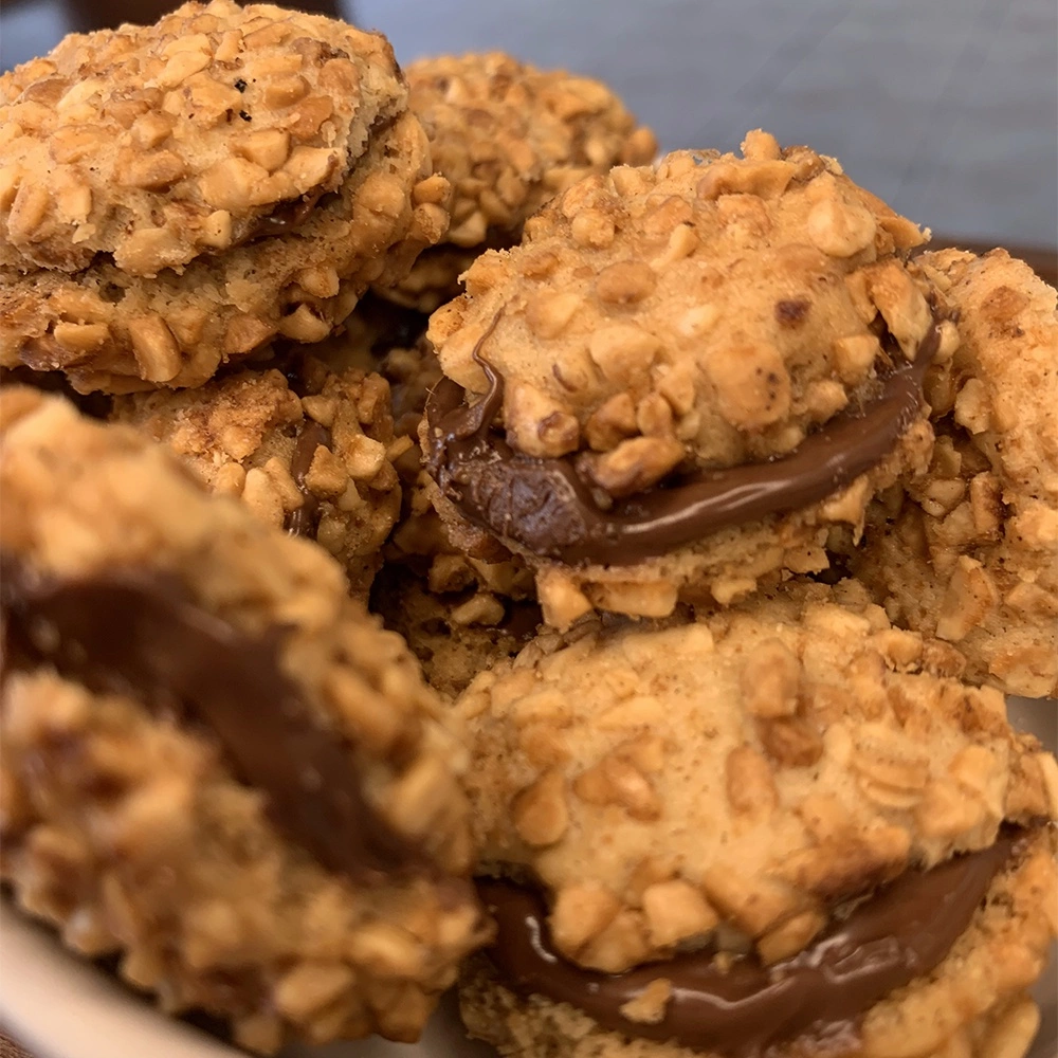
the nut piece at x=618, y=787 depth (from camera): 5.3 inches
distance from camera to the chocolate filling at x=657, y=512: 5.5 inches
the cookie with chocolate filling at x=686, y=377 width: 1.8 inches
